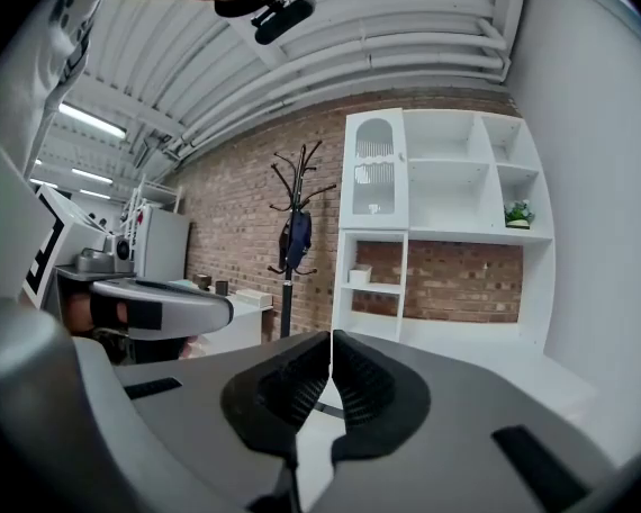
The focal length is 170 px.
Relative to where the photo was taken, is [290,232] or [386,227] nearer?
[386,227]

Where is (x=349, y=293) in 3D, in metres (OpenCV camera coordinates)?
(0.152, 0.197, 0.898)

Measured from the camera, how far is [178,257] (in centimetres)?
182.9

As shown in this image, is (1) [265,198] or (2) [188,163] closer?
(1) [265,198]

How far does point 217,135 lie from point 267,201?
1.318 metres

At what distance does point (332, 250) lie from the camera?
113.0 cm

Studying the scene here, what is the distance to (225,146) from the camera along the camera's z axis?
1.847 metres

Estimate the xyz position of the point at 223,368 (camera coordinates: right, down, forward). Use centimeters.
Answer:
(-3.9, 4.5, 5.8)

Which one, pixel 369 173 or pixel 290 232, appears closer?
pixel 369 173

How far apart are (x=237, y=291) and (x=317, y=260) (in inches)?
26.98

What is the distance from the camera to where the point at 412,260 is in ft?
2.992

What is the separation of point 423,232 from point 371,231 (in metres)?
0.225

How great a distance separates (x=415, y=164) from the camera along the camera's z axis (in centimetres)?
67.0

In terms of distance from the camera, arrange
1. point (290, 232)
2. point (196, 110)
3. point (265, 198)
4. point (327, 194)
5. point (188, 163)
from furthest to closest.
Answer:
point (188, 163) → point (196, 110) → point (265, 198) → point (327, 194) → point (290, 232)

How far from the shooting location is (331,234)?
1.139m

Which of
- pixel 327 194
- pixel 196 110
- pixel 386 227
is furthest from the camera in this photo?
pixel 196 110

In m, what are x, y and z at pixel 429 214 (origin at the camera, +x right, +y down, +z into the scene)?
(0.595, -0.228, 0.822)

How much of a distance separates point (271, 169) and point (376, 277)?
1287mm

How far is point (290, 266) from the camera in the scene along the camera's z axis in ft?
2.790

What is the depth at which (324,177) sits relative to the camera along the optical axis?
46.83 inches

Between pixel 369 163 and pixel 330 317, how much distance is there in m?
0.945

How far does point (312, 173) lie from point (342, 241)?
762 mm

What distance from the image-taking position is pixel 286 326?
86.8 centimetres
